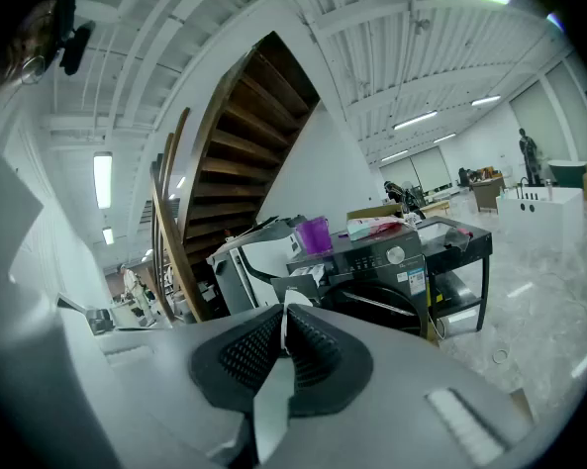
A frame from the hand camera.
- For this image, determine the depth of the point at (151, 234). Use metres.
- around 1.7 m
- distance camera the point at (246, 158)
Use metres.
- around 1.6 m
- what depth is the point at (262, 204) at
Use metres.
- around 2.3 m
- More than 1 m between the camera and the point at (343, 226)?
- yes
